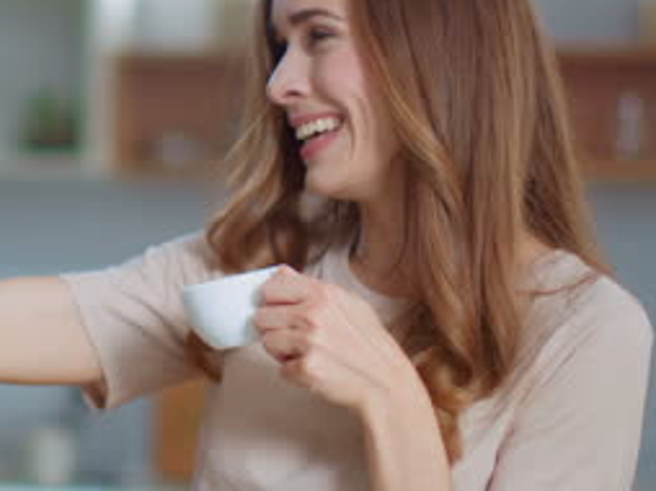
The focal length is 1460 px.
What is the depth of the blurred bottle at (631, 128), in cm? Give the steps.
Edge pixels: (632, 90), (628, 157)
Real span: about 16.2 cm
Apparent span = sqrt((632 - 628)^2 + (157 - 90)^2) = 67 px
Distance = focal length * real span / apparent span = 1460 * 16.2 / 67 = 353.0 cm
